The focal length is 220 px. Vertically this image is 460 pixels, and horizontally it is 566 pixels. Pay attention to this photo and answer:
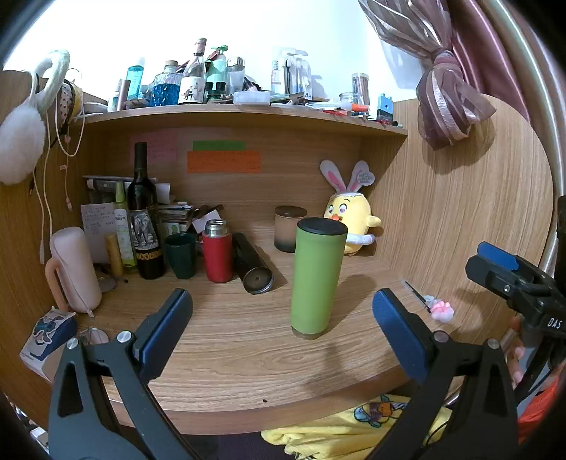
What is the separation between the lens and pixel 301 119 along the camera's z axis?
397 mm

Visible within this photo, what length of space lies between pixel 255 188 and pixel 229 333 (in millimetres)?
416

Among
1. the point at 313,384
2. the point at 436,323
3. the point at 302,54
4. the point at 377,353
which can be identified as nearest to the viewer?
the point at 313,384

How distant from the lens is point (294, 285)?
11.51 inches

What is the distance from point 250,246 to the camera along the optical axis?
0.499 metres

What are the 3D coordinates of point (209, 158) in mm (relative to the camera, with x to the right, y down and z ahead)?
(-200, -193, 549)

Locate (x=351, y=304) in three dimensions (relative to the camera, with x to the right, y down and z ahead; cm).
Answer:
(13.6, 14.8, 39.3)

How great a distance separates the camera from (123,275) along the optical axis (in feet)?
1.335

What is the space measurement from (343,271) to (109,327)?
20.55 inches

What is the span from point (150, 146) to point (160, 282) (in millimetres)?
367

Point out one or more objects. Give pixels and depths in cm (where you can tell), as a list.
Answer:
- cluttered shelf [247, 109]: 34.0 cm
- red flask [217, 251]: 41.4 cm
- yellow chick plush [348, 222]
- wooden desk [226, 339]: 29.2 cm
- wine bottle [143, 216]: 36.8 cm
- dark green cup [181, 255]: 40.8 cm

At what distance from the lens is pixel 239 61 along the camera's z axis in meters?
0.385

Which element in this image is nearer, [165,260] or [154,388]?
[154,388]

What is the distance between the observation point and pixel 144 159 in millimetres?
359

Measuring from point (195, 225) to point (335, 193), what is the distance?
1.435 feet

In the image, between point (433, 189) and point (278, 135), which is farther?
point (278, 135)

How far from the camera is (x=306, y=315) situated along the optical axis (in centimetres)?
28.6

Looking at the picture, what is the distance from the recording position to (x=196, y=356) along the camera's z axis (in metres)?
0.251
